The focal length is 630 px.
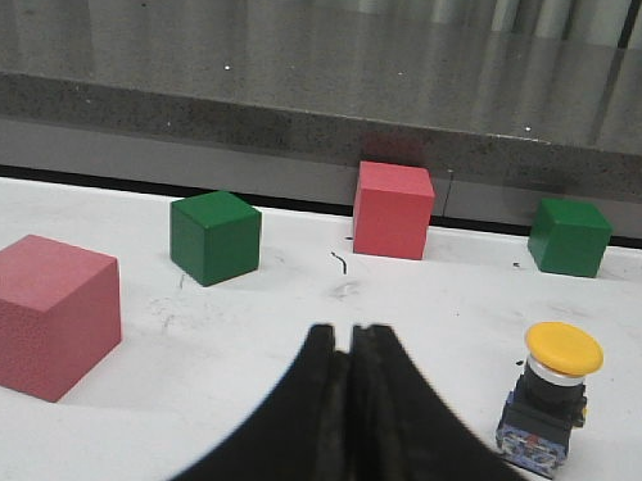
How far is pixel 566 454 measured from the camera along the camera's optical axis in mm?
321

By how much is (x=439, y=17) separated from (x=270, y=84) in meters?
0.615

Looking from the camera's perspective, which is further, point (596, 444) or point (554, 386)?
point (596, 444)

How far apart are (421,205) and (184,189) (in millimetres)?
229

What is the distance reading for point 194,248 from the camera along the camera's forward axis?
0.455 metres

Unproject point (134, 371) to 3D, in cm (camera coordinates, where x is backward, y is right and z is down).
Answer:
(-37.8, -10.8, 7.6)

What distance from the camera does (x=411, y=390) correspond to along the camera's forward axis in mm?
93

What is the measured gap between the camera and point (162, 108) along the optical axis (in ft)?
1.803

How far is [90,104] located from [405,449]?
53.8 centimetres

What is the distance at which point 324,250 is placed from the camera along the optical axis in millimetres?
526

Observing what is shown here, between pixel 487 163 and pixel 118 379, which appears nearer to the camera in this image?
pixel 118 379

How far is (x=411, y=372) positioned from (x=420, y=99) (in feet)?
1.813

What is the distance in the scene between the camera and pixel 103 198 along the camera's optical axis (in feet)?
1.862

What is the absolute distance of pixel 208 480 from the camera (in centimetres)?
6.8

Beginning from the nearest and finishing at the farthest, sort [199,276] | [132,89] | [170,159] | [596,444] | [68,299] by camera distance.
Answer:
[68,299] → [596,444] → [199,276] → [132,89] → [170,159]

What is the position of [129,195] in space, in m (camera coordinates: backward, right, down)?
(-0.577, -0.172, -0.041)

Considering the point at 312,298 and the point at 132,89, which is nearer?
the point at 312,298

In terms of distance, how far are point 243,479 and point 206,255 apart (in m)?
0.387

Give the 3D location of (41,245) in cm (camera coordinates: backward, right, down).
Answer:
(-37.4, -16.0, 0.3)

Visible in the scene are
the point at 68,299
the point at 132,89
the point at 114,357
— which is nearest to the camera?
the point at 68,299

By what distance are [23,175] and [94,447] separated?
0.350 m

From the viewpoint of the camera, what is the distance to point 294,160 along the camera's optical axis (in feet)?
1.874

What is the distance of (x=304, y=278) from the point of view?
485 millimetres
